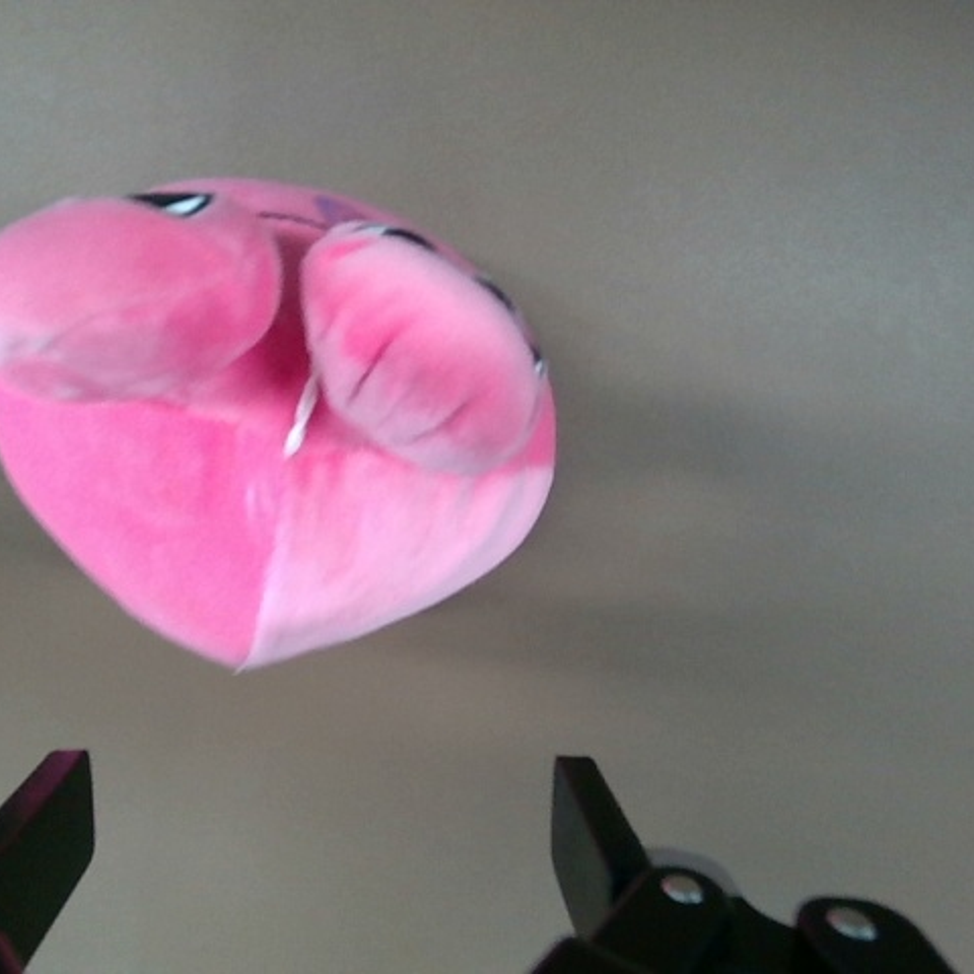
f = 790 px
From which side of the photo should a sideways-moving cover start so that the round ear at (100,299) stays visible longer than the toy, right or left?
right

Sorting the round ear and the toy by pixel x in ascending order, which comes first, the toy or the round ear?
the round ear

